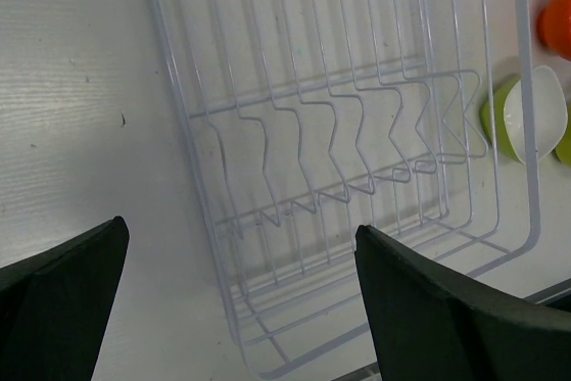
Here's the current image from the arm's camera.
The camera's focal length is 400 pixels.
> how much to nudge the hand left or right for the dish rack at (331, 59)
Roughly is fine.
right by 8 cm
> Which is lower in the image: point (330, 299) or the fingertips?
point (330, 299)
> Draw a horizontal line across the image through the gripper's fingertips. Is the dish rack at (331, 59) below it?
no
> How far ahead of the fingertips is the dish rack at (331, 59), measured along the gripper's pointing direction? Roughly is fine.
27 cm
